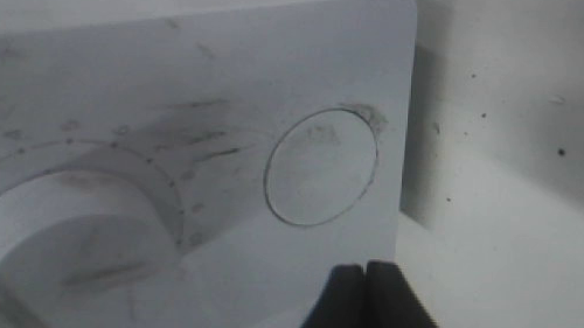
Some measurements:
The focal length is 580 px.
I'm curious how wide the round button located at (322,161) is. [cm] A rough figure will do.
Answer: about 3 centimetres
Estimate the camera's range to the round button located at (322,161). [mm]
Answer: about 156 millimetres
